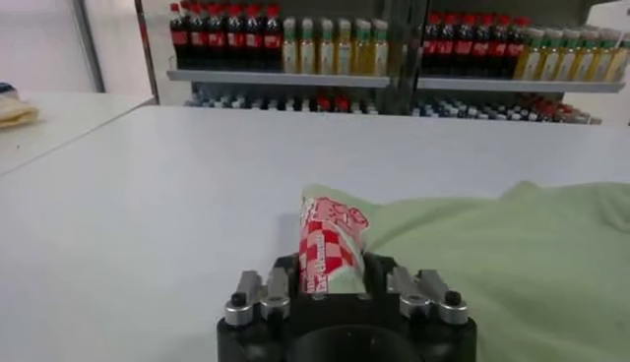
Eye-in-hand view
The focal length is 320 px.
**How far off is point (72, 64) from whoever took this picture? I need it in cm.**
161.7 centimetres

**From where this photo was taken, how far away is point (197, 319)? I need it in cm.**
18.8 centimetres

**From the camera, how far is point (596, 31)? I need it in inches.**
44.7 inches

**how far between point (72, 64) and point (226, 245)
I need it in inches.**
75.6 inches

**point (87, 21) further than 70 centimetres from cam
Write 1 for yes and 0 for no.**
1

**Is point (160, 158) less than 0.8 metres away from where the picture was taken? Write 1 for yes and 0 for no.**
1

